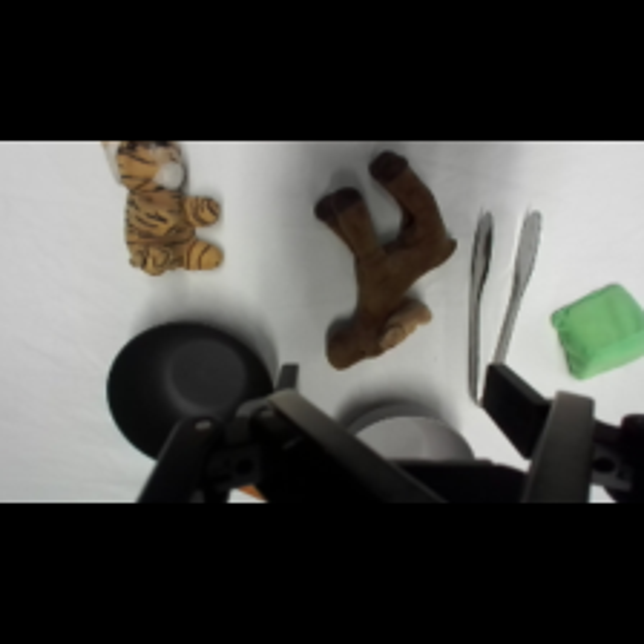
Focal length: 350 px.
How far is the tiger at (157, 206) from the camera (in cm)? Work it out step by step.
Physical size ≈ 7.5 cm
Endpoints: (125, 214), (207, 195)
Size in the image = √((207 − 125)² + (214 − 195)²) = 84 px
Depth = focal length × physical size ÷ size in the image = 350 × 7.5 ÷ 84 = 31.2 cm
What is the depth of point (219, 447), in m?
0.101
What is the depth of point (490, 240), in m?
0.392
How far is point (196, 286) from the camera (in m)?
0.394
